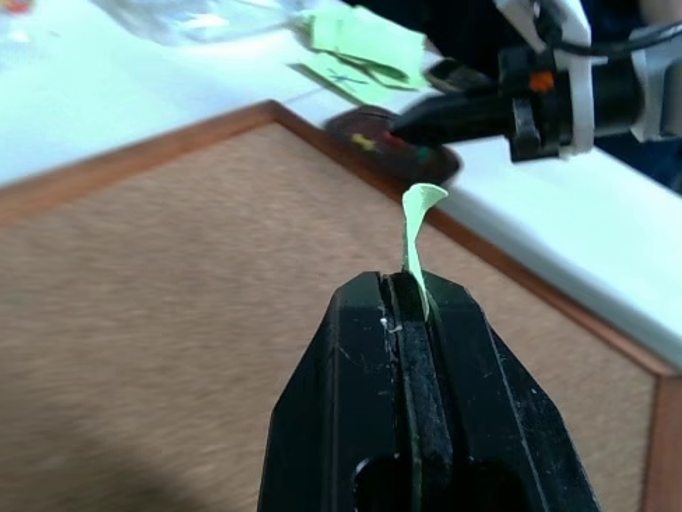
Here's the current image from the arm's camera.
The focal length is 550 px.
* **camera-to-pixel x=407, y=404 distance (centimetres):** 6.2
* **est. distance pixel x=407, y=404 to pixel x=234, y=493 (centimetres):** 13.0
* **distance camera to pixel x=336, y=182 (centimetres):** 32.5
* **closest to lens, pixel x=37, y=377 or pixel x=366, y=109:** pixel x=37, y=377
* **3D distance between pixel x=366, y=109 and pixel x=37, y=377 (centimetres):** 31.5
